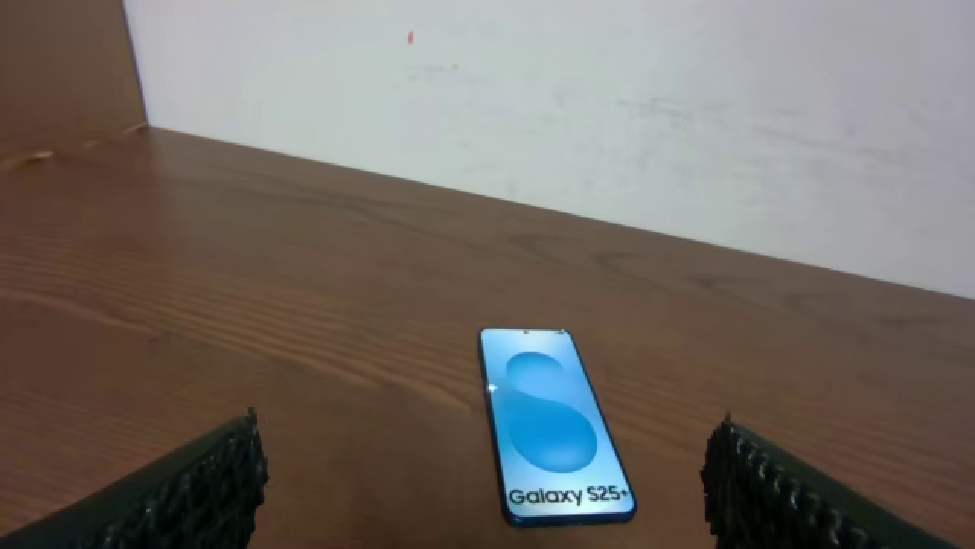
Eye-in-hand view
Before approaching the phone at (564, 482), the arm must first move 4.1 cm to the right and 15.2 cm down.
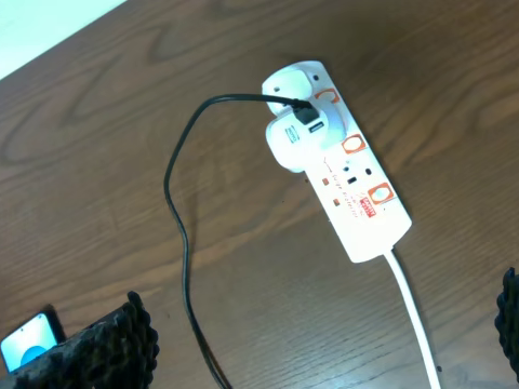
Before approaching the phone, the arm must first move 31.2 cm to the left and 23.8 cm down.
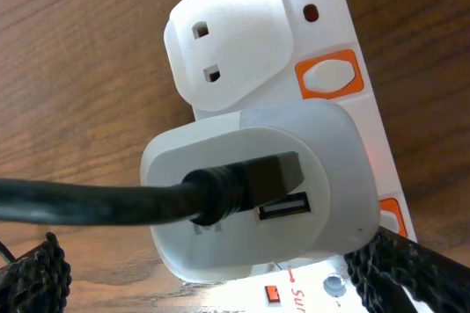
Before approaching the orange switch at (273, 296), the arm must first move 3.0 cm to the right and 2.5 cm down.
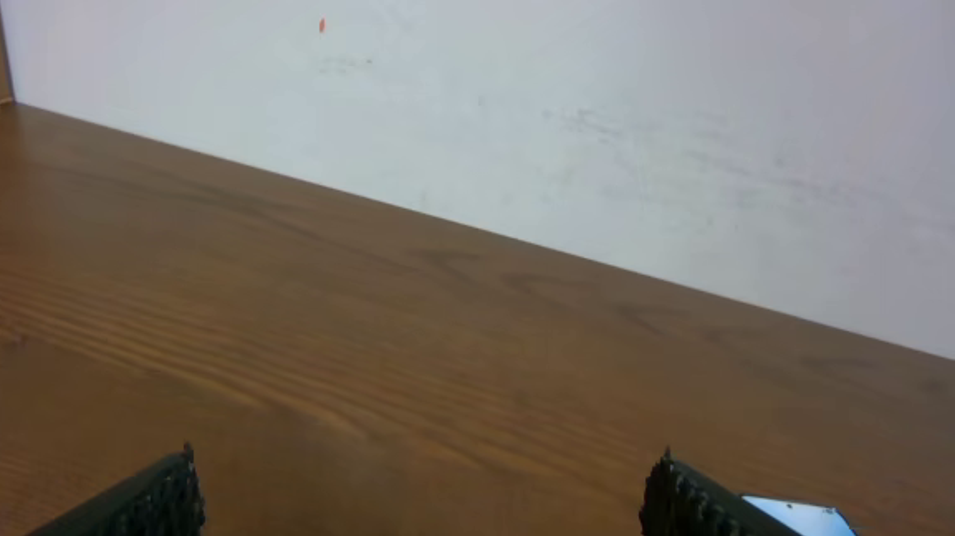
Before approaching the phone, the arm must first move 24.3 cm to the right and 20.0 cm down.
